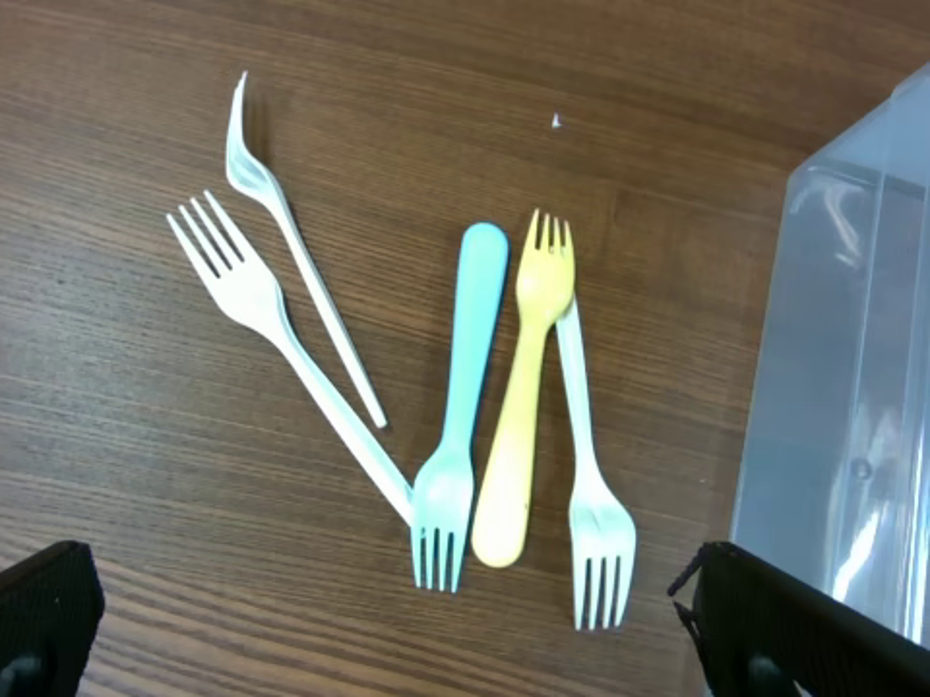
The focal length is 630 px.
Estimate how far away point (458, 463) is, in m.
0.262
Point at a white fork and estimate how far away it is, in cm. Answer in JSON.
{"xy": [603, 529], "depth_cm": 26.1}
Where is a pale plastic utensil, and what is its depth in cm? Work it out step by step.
Location: (444, 477)
Opposite edges: (429, 587), (483, 223)
Size in the image = sqrt((483 - 429)**2 + (587 - 223)**2) = 368 px
Real size ~ 15.9 cm
Depth = focal length * real size / size in the image = 630 * 15.9 / 368 = 27.2 cm
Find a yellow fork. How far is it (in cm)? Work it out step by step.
Location: (547, 262)
Opposite edges: (495, 566), (557, 219)
Size in the image = sqrt((557 - 495)**2 + (566 - 219)**2) = 352 px
Real size ~ 15.8 cm
Depth = focal length * real size / size in the image = 630 * 15.8 / 352 = 28.3 cm
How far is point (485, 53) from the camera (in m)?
0.313
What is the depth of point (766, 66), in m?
0.330
